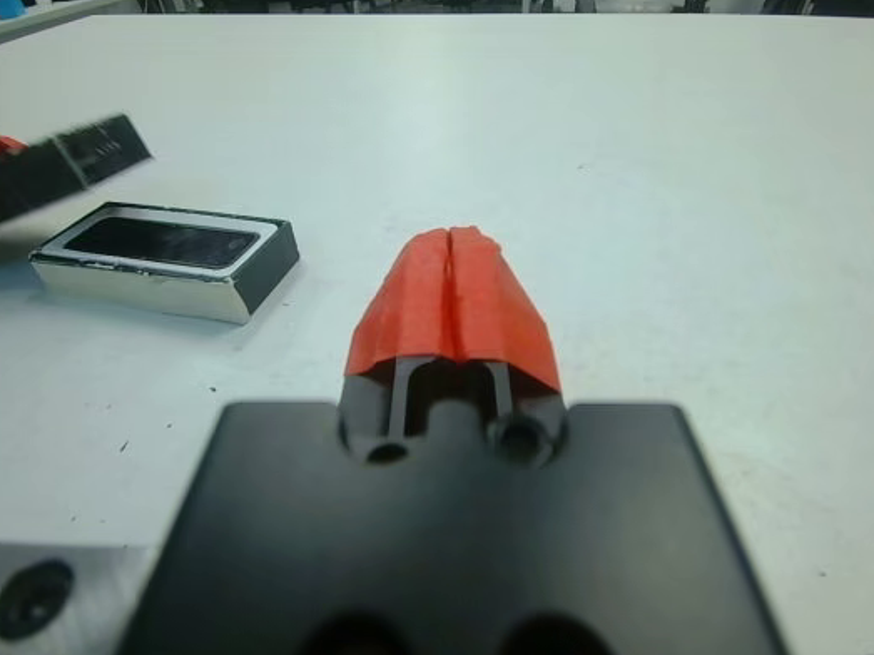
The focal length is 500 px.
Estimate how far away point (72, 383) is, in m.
0.18
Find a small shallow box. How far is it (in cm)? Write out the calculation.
Location: (208, 264)
Edges: (40, 247), (284, 274)
Apparent size = √((284 - 40)² + (274 - 247)²) = 245 px
True size ≈ 10.8 cm
Depth = focal length · true size / apparent size = 500 · 10.8 / 245 = 22.0 cm
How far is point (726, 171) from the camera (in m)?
0.30
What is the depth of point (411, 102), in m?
0.42
